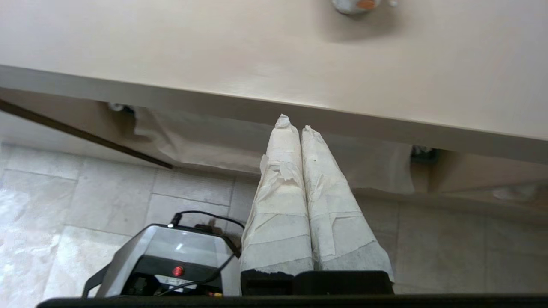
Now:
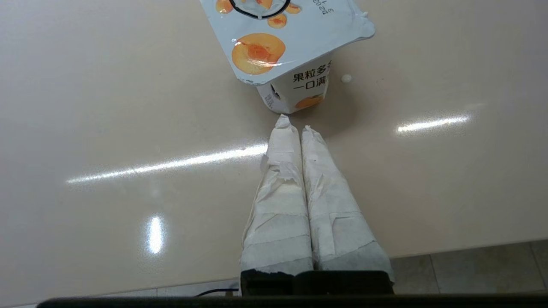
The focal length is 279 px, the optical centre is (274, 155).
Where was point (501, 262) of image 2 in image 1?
[457, 266]
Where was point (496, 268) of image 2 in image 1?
[451, 269]
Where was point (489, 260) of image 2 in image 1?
[448, 261]
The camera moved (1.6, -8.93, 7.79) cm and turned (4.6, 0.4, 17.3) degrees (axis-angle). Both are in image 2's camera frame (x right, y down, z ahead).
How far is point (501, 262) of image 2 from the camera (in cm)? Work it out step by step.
Same point in image 1: (457, 266)
Lens distortion: small
With the camera's turn undone = (457, 266) rotated by (-4.6, -0.4, -17.3) degrees = (488, 230)
Disparity in y = 230 − 262 = -32 px
Pixels from centre = 230 − 155 = 75 px
Depth = (focal length × move down − pixels from centre × move ahead) ÷ disparity = (279 × (-8.93) − 75 × 7.79) ÷ (-32) = (-2491.47 − 584.25) ÷ (-32) = -3075.72 ÷ (-32) = 96.1 cm
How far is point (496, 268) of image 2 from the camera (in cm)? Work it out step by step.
Same point in image 1: (451, 269)
Lens distortion: small
With the camera's turn undone = (451, 269) rotated by (-4.6, -0.4, -17.3) degrees = (483, 235)
Disparity in y = 235 − 268 = -33 px
Pixels from centre = 235 − 155 = 80 px
Depth = (focal length × move down − pixels from centre × move ahead) ÷ disparity = (279 × (-8.93) − 80 × 7.79) ÷ (-33) = (-2491.47 − 623.2) ÷ (-33) = -3114.67 ÷ (-33) = 94.4 cm
